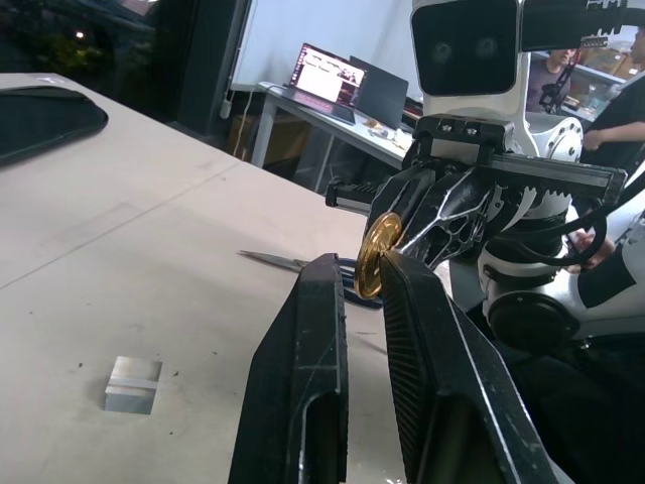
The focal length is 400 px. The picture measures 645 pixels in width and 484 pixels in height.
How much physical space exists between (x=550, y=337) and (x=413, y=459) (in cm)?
31.1

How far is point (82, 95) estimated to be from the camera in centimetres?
57.8

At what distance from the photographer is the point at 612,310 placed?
301 mm

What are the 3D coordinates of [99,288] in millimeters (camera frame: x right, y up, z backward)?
(-180, -36, -320)

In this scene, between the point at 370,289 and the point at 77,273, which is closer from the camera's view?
the point at 370,289

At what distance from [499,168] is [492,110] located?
0.025 metres

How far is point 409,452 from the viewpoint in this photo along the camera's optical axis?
0.211 ft

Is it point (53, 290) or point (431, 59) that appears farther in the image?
point (53, 290)

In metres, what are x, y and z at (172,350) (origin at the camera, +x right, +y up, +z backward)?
(-0.111, -0.079, -0.295)

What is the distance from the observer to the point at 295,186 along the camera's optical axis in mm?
669

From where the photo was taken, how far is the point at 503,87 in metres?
0.148

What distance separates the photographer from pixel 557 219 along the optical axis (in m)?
0.262

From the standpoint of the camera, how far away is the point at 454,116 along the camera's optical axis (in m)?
0.172

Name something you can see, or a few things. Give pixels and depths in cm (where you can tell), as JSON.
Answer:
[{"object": "coin", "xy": [379, 258], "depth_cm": 10.1}, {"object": "clear plastic cube", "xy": [135, 384]}]

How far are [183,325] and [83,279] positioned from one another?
0.091 m

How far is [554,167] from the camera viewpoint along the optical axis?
0.502 ft

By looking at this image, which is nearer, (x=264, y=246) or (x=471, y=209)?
(x=471, y=209)

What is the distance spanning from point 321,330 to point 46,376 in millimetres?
255
